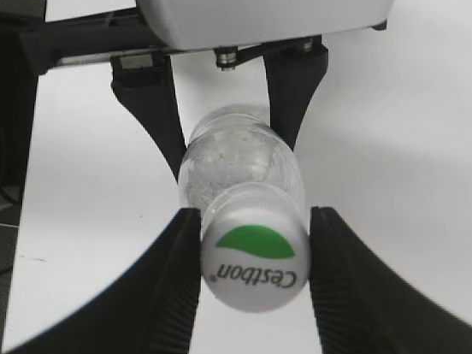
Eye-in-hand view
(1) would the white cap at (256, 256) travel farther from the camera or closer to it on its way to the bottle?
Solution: Farther.
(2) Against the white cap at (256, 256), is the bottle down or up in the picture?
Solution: Up.
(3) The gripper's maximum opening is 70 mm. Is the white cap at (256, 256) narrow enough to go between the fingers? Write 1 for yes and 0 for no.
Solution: 1
